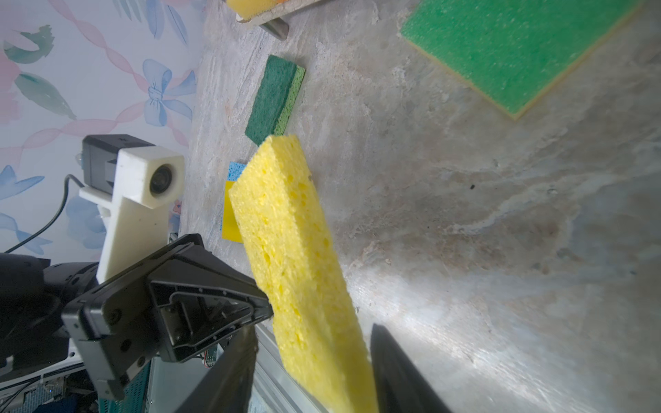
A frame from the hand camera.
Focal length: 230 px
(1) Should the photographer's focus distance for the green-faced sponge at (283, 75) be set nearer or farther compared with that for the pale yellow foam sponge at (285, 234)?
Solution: Farther.
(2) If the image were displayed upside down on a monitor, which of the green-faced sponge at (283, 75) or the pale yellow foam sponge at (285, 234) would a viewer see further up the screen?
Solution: The pale yellow foam sponge.
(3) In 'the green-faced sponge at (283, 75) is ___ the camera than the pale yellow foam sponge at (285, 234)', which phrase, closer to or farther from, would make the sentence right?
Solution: Farther from.
